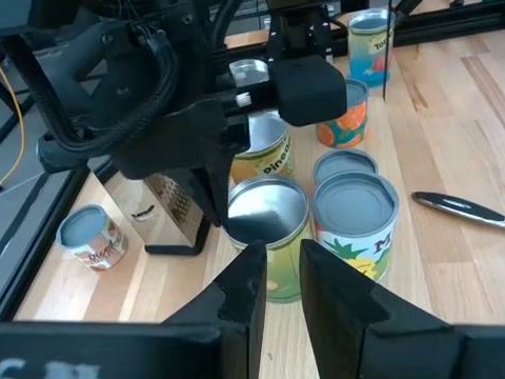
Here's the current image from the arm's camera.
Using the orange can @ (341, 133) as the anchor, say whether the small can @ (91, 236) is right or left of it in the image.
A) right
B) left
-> B
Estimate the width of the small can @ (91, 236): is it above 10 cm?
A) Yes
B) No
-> B
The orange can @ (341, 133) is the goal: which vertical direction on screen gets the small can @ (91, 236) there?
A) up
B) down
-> A
